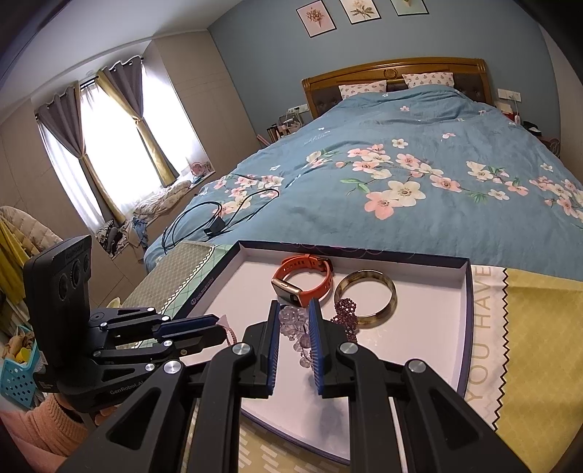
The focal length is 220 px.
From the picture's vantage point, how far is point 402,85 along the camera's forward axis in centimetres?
130.7

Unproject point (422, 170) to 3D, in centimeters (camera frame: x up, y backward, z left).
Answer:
(22.3, -50.7, -35.2)

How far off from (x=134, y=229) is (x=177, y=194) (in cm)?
57.5

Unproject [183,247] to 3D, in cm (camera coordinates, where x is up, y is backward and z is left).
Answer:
(1.1, -46.2, 24.6)

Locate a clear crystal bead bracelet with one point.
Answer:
[291, 322]

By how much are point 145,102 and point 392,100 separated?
2.508m

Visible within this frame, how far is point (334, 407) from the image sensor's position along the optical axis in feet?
0.474

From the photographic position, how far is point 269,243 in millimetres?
298

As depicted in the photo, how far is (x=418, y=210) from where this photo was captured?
38.2 cm

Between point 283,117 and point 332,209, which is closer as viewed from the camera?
point 332,209

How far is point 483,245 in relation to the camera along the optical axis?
269mm

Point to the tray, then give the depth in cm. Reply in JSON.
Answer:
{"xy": [430, 327], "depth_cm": 16.3}

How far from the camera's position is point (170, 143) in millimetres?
2098

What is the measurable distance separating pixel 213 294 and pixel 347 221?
0.286 m

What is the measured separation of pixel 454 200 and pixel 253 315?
44.4cm

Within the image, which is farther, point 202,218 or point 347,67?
point 347,67

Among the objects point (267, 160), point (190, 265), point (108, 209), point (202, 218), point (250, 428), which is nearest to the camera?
point (250, 428)

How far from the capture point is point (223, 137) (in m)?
2.306

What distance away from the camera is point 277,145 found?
1.257 m
